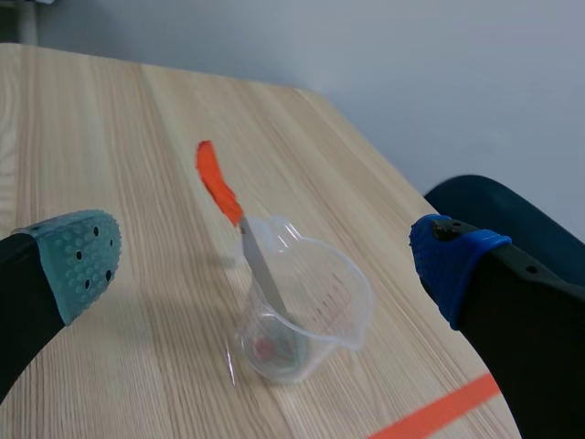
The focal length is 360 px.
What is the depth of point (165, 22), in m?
0.77
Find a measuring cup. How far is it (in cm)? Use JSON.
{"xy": [325, 293], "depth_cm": 31.2}
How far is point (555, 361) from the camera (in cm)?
6.5
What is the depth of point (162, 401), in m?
0.25
